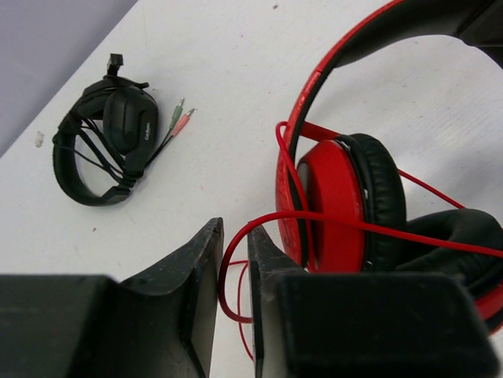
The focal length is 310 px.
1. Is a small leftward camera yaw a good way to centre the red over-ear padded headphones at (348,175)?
no
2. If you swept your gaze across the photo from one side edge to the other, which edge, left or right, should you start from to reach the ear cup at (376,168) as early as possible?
right
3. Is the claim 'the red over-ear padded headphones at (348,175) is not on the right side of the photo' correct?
no
